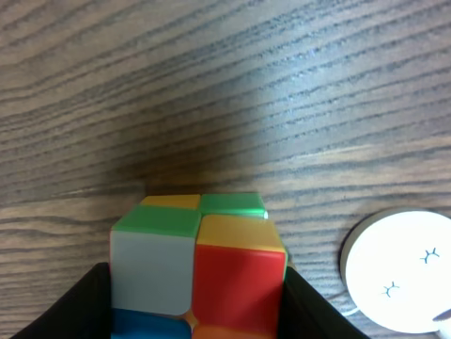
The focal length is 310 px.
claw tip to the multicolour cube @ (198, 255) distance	0.017 metres
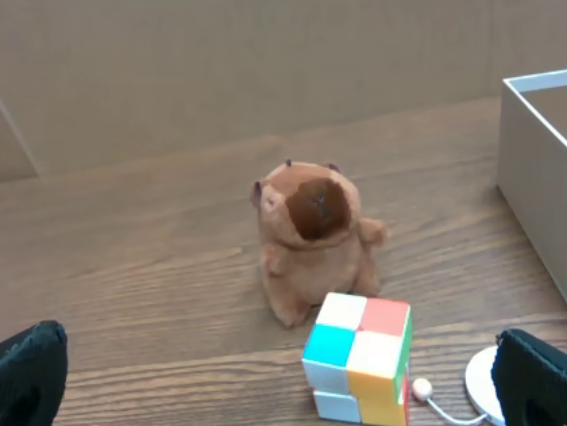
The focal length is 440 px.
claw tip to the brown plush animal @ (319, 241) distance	0.184 metres
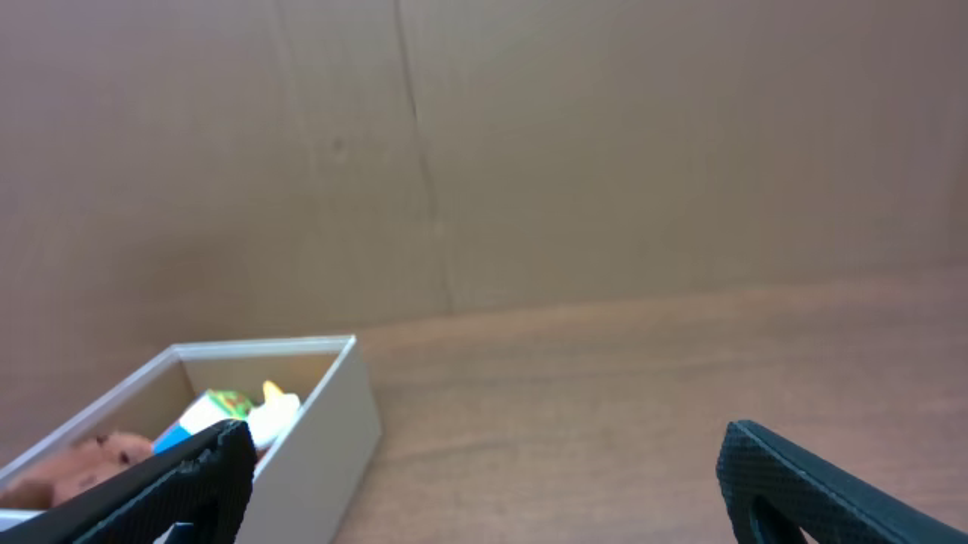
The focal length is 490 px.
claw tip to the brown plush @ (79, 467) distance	0.344 metres
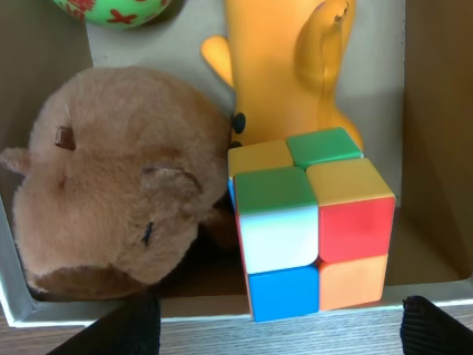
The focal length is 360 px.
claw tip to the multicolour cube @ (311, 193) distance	0.037 metres
